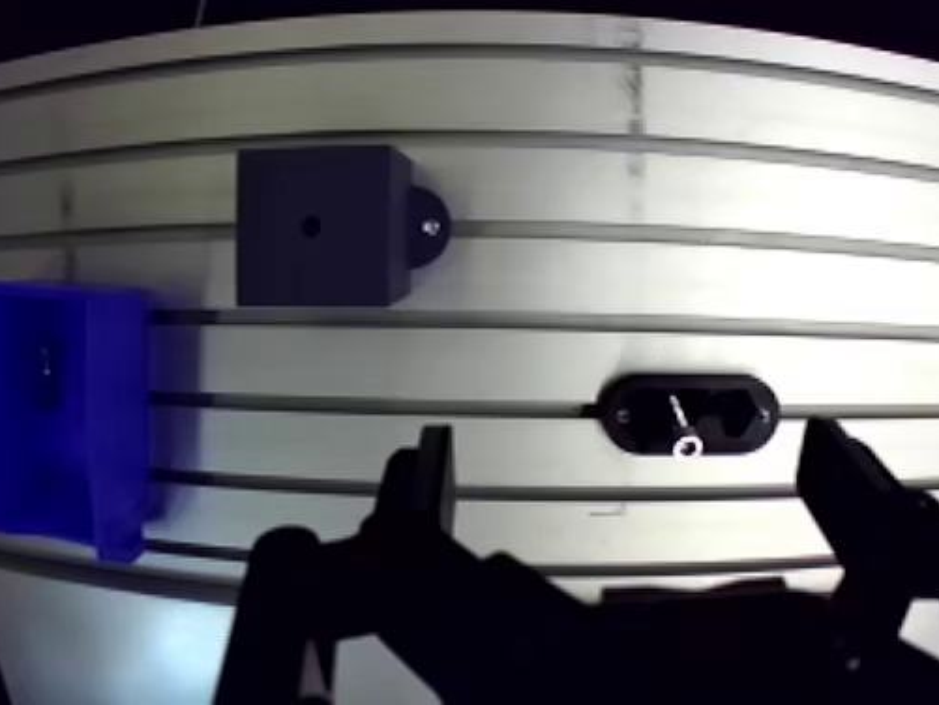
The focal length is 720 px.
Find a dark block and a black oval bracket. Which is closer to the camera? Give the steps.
Dark block: pixel (362, 263), depth ≈ 32.1 cm
Black oval bracket: pixel (737, 404), depth ≈ 37.7 cm
Depths: 32.1 < 37.7
Closer: dark block
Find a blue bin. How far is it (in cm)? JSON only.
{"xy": [98, 479], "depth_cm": 34.1}
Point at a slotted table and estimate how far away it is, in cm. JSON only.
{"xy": [836, 205], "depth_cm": 38.1}
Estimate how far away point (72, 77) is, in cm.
37.2
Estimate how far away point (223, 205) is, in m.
0.385
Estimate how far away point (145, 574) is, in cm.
42.7
